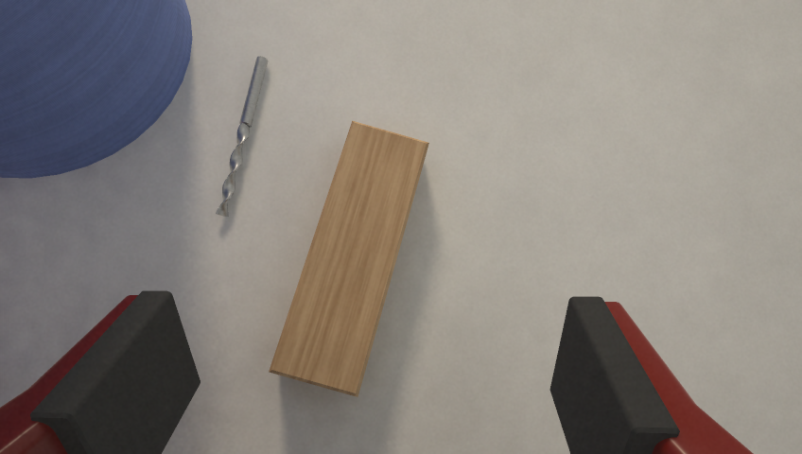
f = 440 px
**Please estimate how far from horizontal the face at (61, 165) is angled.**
90°

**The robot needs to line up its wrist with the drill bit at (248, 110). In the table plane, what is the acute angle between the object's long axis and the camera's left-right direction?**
81°

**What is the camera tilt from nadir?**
14°

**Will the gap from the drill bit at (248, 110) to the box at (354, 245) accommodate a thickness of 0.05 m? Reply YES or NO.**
NO

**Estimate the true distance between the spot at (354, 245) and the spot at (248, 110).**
0.05 m

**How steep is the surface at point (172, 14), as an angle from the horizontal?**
90°

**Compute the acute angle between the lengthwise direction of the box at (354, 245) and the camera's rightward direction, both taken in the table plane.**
75°

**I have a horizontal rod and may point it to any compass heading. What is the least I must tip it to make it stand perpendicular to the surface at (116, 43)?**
0°

